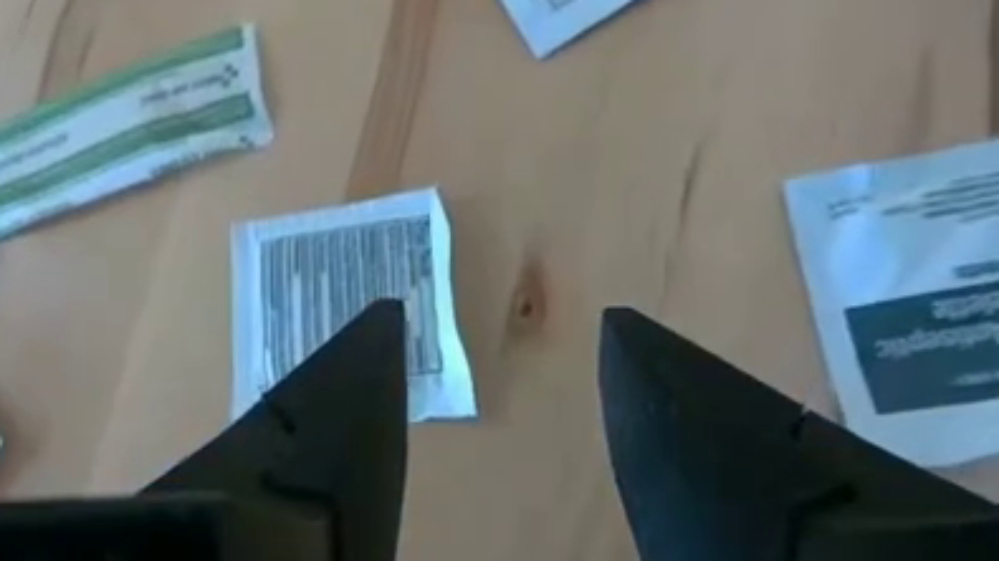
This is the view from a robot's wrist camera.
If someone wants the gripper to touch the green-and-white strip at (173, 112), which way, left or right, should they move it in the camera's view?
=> left
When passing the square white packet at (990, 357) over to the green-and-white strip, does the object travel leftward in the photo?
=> yes
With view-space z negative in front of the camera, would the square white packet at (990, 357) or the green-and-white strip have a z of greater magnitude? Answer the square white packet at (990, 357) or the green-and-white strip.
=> the green-and-white strip
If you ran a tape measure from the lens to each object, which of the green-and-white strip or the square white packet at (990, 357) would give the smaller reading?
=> the square white packet
